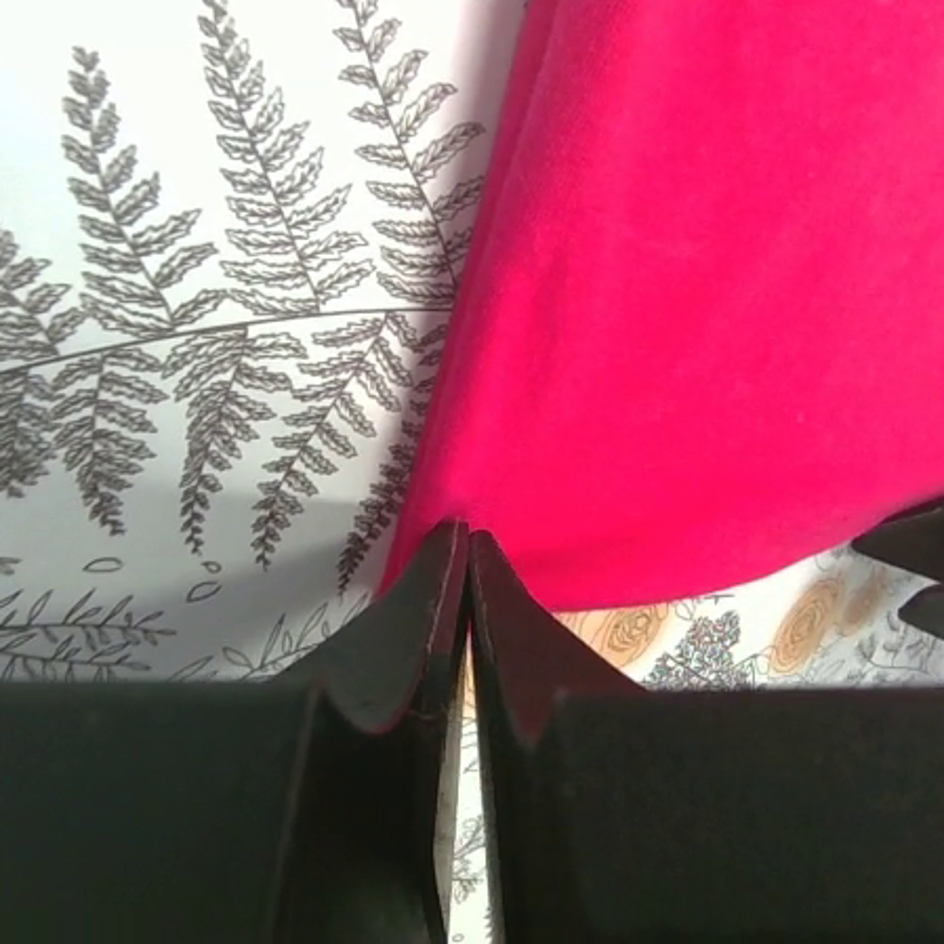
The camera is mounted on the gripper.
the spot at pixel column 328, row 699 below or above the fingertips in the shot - below
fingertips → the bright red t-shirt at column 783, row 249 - 9.7cm
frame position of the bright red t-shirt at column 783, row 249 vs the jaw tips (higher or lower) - higher
